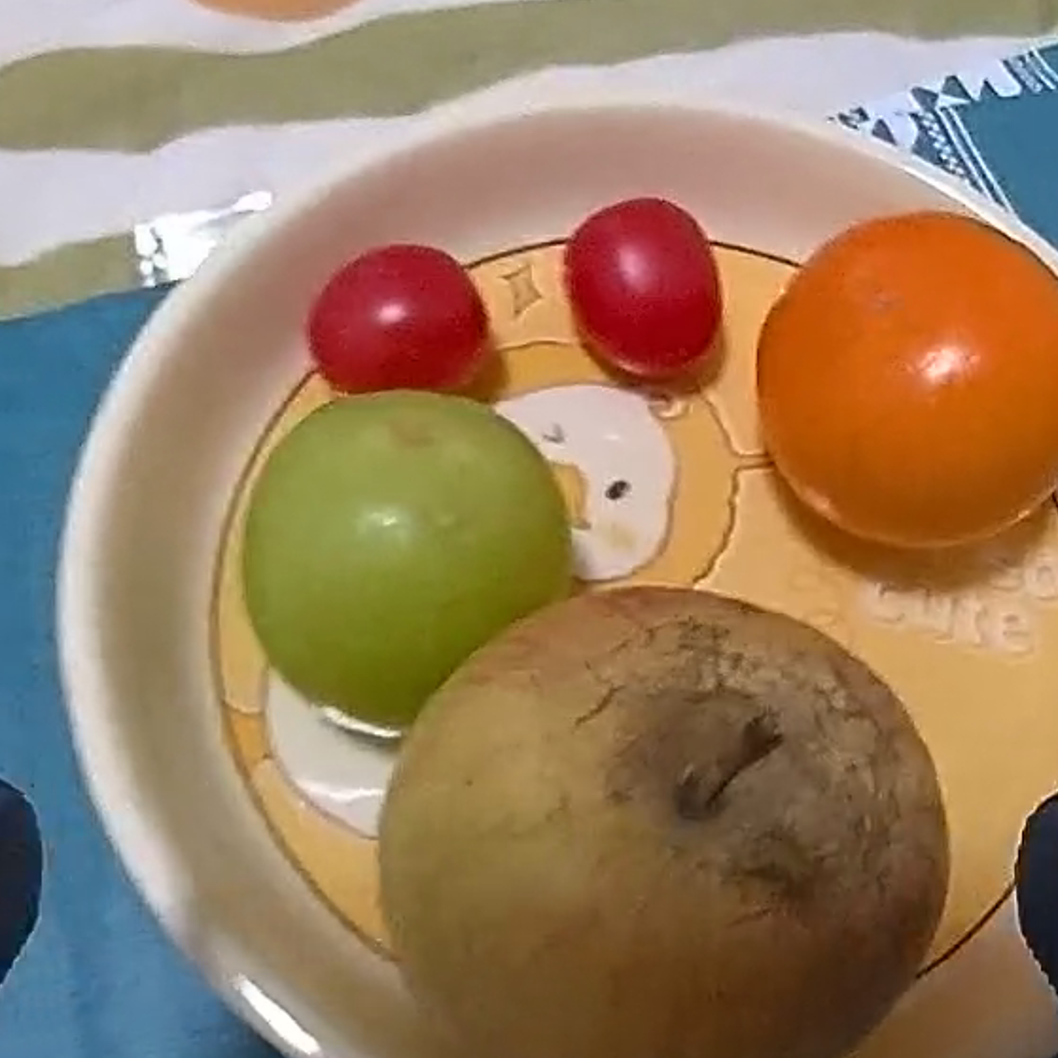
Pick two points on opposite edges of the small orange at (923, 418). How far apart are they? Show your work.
Actual size ≈ 5.8 cm
Edges: (923, 212), (923, 547)
Apparent size = 547 - 212 = 335 px
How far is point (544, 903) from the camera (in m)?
0.118
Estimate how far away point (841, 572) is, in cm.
21.2
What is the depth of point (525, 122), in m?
0.231
